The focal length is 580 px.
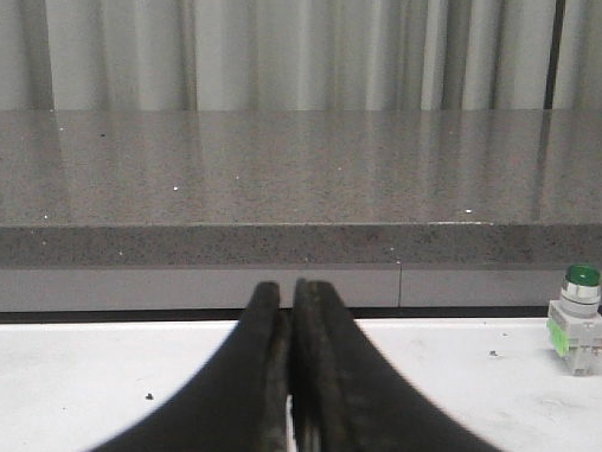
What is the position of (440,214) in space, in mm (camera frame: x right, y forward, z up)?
(130, 542, 11)

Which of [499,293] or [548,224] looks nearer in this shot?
[548,224]

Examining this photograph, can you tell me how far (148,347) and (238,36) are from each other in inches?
28.55

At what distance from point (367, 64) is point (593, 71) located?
0.44 meters

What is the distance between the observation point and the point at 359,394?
0.08 metres

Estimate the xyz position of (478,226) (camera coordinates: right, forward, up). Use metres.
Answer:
(0.157, 0.519, 0.000)

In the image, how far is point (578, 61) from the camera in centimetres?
109.6

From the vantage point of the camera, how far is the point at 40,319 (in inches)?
21.80

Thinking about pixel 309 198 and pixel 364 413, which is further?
pixel 309 198

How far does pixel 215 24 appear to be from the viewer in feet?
3.42

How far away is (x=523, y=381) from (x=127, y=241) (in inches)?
13.77

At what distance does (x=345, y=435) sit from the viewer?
7.0cm

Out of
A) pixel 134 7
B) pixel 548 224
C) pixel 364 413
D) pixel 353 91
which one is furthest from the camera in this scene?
pixel 353 91

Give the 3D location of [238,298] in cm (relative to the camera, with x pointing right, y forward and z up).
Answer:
(-5.9, 55.5, -6.8)

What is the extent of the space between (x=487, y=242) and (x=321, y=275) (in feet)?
0.50

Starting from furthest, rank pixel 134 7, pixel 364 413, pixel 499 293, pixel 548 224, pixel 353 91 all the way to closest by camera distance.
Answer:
pixel 353 91
pixel 134 7
pixel 499 293
pixel 548 224
pixel 364 413

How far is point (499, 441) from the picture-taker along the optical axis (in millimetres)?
401

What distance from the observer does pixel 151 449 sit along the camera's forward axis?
62 millimetres

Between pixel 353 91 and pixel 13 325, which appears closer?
pixel 13 325

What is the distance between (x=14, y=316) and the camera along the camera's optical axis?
1.825 ft

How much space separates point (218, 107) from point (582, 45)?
0.70m

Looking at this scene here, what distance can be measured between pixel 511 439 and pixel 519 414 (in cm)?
2.9

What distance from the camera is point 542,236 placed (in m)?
0.52
